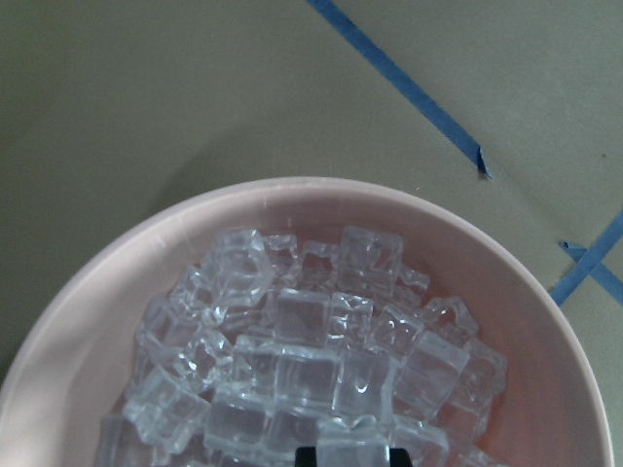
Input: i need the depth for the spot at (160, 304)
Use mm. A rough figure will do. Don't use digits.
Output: One hundred eighty-six millimetres
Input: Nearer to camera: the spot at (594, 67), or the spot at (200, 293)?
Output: The spot at (200, 293)
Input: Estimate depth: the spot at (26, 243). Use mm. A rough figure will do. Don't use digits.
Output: Two hundred thirty-six millimetres
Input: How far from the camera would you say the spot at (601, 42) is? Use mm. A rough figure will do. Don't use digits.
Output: Two hundred sixty-four millimetres
